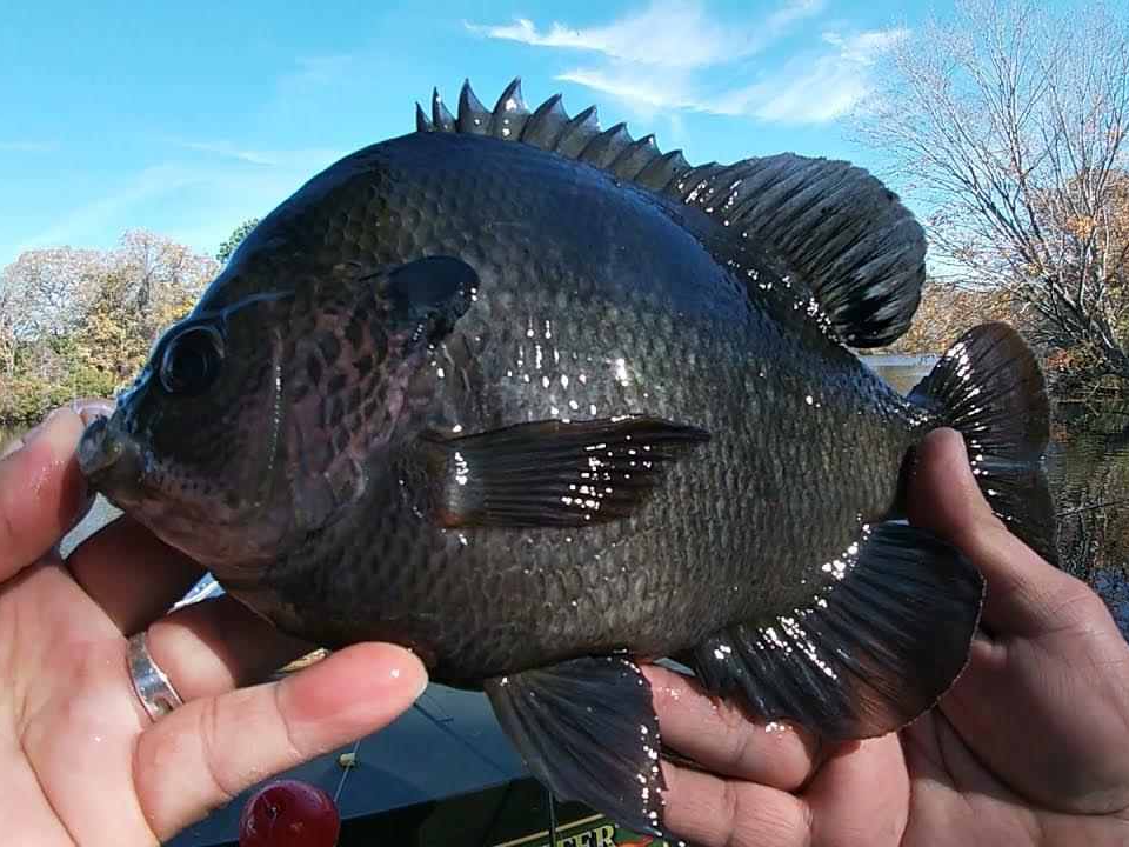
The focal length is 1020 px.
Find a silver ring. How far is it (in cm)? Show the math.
Position in the image: (149, 680)
Edges: (133, 637), (165, 714)
Span in pixels = √((165 − 133)² + (714 − 637)²) = 83 px
Physical span ≈ 1.9 cm
Distance = focal length × physical span / span in pixels = 1020 × 1.9 / 83 = 23.3 cm
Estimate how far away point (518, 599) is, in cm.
21.0
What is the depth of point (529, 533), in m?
0.211
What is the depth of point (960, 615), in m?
0.256
